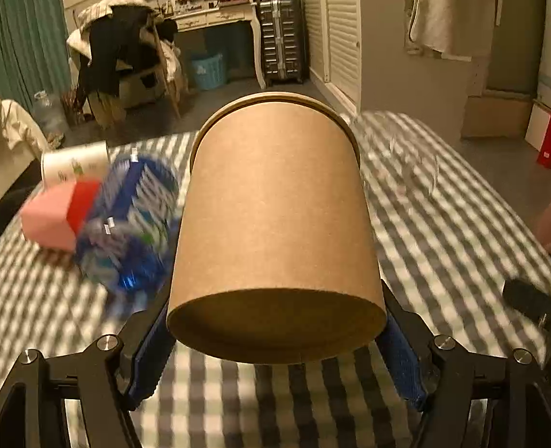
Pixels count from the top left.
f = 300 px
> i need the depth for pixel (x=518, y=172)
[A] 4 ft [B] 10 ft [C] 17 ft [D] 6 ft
A
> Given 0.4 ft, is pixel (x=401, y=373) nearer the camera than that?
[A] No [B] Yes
B
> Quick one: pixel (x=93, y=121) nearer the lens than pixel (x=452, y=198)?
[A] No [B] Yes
A
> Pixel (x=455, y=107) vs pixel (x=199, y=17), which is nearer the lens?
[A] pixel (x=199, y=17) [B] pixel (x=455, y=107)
B
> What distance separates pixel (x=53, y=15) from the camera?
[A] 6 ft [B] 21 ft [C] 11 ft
A
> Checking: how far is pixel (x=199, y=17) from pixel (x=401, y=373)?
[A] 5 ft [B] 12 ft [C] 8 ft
C
